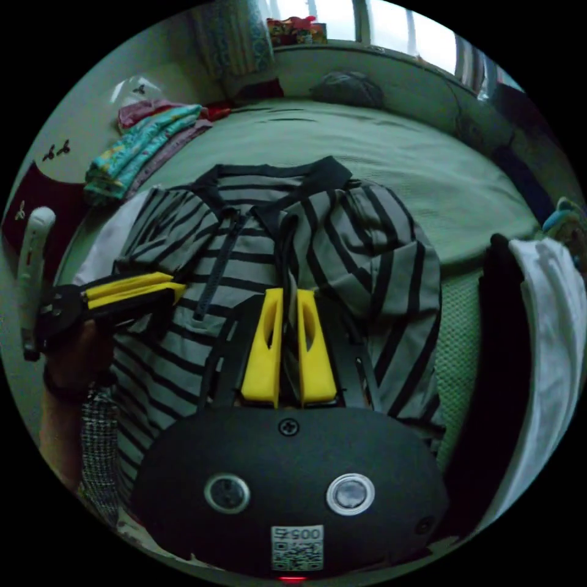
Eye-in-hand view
### Distance of pixel (172, 324) from the lens? Give it in m.
0.167

### Does pixel (408, 171) lie farther from the camera than pixel (355, 253)? (yes/no)
Yes.

### So how far away from us is pixel (246, 183) in this picture? Give it in m.
0.221

### What's the depth of pixel (251, 357) in this frame? Give it in m.
0.073

### Estimate how far from the lens pixel (266, 210) is. Give it in m.
0.195

### what depth is pixel (159, 247) at
Give it in m.
0.180

